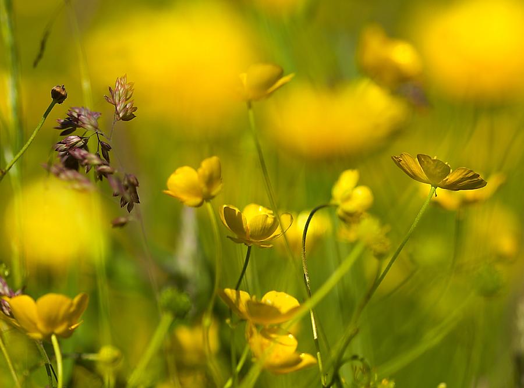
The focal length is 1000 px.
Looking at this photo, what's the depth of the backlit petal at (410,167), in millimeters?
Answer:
approximately 242 millimeters
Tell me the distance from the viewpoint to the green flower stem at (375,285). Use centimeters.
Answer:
approximately 24.6 centimeters
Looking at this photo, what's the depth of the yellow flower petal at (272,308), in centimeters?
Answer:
approximately 23.4 centimeters
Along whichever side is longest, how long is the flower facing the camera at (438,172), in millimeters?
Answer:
approximately 23 millimeters
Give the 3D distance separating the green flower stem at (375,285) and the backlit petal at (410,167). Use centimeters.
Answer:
approximately 3.1 centimeters
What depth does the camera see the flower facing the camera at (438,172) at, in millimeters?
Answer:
approximately 240 millimeters
